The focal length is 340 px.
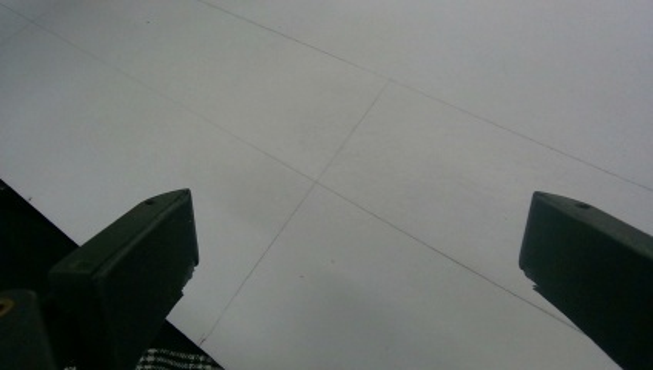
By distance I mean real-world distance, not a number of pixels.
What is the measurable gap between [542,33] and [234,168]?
24.0 centimetres

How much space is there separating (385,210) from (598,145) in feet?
0.447

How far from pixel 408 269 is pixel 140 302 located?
0.465 feet

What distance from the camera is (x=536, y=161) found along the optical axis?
0.658 ft

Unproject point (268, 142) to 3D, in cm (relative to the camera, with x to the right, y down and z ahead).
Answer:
(-3.7, -2.9, 22.2)

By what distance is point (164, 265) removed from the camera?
0.076 m

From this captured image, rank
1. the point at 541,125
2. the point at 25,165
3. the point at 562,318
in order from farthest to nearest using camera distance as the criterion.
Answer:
1. the point at 25,165
2. the point at 541,125
3. the point at 562,318

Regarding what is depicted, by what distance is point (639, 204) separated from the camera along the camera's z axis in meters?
0.185

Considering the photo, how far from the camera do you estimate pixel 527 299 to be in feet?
0.555

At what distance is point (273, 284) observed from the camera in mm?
183

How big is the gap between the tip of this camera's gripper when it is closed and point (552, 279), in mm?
58

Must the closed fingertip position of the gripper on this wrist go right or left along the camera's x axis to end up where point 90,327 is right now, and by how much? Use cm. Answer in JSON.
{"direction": "left", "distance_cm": 5.0}

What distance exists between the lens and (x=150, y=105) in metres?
0.244

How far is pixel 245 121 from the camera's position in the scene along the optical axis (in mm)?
231

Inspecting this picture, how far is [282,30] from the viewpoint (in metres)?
0.265

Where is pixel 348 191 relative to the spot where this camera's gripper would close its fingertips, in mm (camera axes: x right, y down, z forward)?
(5, -5, 90)

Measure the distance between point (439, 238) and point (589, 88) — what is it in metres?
0.148

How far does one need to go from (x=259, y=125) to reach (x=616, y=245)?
0.199m

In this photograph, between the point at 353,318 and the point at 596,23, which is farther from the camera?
the point at 596,23

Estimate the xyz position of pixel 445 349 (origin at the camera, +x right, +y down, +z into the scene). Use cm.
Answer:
(5.9, 8.0, 16.3)

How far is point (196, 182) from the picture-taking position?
0.700 ft

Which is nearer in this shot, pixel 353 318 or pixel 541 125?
pixel 353 318

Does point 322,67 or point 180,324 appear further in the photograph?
point 322,67

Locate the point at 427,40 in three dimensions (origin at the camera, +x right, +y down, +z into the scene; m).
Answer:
(0.076, -0.108, 0.247)

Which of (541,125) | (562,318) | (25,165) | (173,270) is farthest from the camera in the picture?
(25,165)

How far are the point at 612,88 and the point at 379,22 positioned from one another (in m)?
0.164

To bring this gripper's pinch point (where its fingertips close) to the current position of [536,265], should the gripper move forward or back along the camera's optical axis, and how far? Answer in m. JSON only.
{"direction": "back", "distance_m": 0.023}
